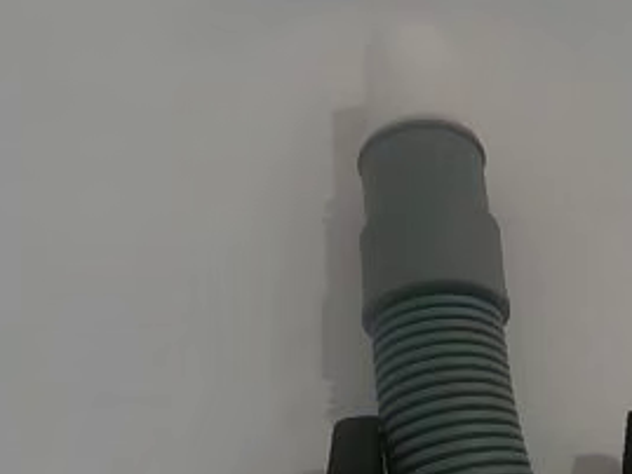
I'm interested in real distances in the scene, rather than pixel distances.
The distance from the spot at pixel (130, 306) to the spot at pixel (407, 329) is 2 in.
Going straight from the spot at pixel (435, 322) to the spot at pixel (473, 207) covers 1 in.
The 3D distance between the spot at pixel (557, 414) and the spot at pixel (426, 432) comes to 1 in.
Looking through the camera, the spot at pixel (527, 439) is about 6 in away.
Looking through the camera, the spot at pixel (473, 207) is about 7 in away.
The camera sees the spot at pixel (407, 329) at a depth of 6 in.
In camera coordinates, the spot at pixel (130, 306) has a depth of 7 in.
